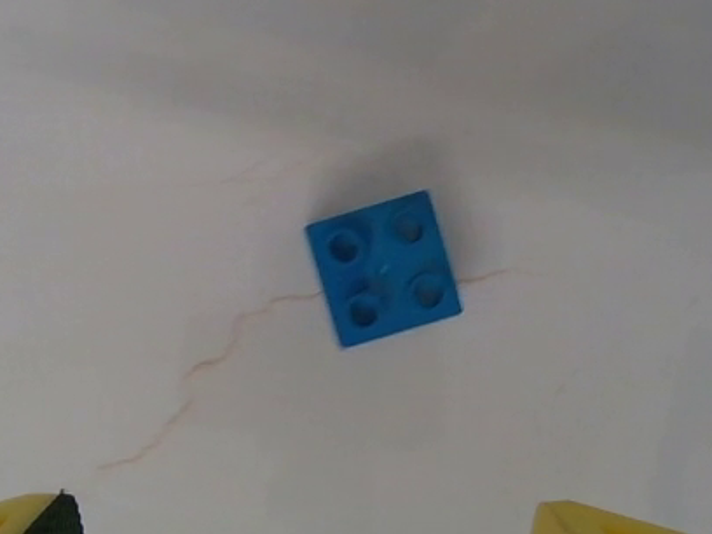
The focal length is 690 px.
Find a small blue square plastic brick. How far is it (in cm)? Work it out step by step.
Location: (384, 266)
Edge pixels: (366, 208), (403, 330)
Span in the image = sqrt((403 - 366)^2 + (330 - 208)^2) = 127 px
Physical span: about 3.1 cm
Depth = focal length * physical span / span in the image = 690 * 3.1 / 127 = 16.8 cm
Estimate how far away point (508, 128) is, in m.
0.178
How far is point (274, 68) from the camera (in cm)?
17.9
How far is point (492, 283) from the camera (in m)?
0.181
